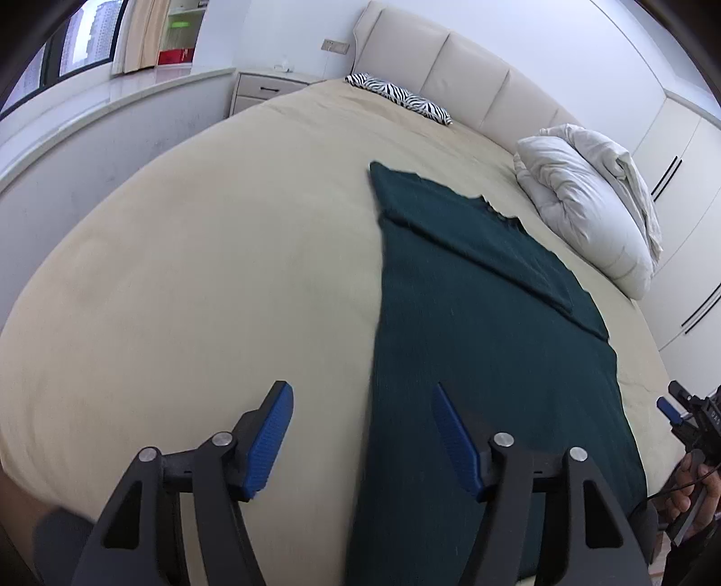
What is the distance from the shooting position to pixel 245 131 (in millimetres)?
324

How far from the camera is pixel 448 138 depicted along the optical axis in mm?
834

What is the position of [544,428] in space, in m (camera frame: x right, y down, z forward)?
(0.157, 0.098, 0.183)

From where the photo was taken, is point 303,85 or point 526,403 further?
point 303,85

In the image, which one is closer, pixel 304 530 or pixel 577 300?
pixel 304 530

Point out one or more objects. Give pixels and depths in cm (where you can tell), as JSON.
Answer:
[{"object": "dark green knitted garment", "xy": [473, 325], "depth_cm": 22.6}, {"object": "cream headboard", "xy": [451, 63]}, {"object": "zebra-striped pillow", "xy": [401, 97], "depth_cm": 105.3}, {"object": "white folded duvet", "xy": [586, 203], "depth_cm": 52.0}, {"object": "windowsill ledge", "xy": [84, 110]}, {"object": "beige bed", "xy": [203, 271], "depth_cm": 17.0}]

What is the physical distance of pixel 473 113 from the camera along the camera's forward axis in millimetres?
1297

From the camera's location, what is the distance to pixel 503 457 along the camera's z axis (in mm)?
66

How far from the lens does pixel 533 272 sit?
0.339 m

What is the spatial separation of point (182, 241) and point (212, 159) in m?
0.152

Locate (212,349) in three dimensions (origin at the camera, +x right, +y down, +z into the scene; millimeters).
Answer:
(-86, 21, 144)

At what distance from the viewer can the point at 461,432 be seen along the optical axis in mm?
82

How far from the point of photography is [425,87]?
48.21 inches

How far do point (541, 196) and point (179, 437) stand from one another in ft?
3.401

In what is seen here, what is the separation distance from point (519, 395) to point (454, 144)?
3.046 feet

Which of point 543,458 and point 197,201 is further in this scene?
point 197,201

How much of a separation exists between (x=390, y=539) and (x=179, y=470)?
11.3cm

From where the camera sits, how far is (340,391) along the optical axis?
15.9 centimetres
